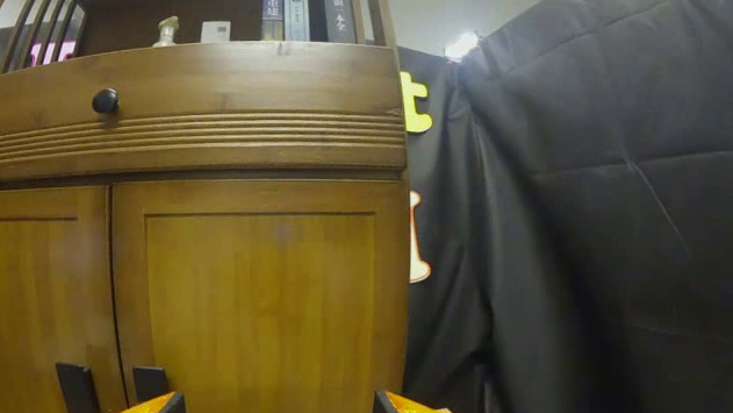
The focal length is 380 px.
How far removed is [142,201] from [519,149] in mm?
1063

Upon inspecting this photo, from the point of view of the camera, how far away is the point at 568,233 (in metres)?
0.891

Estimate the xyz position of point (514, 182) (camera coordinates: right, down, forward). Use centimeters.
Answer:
(46.9, -9.4, 111.5)

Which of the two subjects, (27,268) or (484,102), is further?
(484,102)

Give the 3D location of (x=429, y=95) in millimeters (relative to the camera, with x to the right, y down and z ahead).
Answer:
(254, -473, 1360)

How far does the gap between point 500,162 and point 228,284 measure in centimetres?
108.2

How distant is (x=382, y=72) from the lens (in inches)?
13.96

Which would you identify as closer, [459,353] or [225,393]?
[225,393]

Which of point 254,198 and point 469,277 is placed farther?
point 469,277

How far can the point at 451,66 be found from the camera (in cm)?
142.1

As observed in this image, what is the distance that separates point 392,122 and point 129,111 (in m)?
0.245

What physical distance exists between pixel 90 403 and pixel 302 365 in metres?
0.219

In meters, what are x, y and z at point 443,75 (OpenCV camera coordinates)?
(0.331, -0.596, 1.410)

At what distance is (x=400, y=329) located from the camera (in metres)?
0.331

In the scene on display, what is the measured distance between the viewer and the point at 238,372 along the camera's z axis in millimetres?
292

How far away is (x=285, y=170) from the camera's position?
1.050 ft

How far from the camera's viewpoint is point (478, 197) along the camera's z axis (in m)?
1.224

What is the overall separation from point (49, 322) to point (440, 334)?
43.24 inches

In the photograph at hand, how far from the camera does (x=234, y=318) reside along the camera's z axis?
0.295 meters

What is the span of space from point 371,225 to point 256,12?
2.053 feet

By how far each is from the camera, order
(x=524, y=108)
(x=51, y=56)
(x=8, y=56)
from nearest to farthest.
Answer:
(x=8, y=56), (x=51, y=56), (x=524, y=108)

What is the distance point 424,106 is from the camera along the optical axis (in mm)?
1338

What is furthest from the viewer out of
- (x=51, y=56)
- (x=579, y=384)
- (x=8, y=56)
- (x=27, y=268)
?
(x=579, y=384)
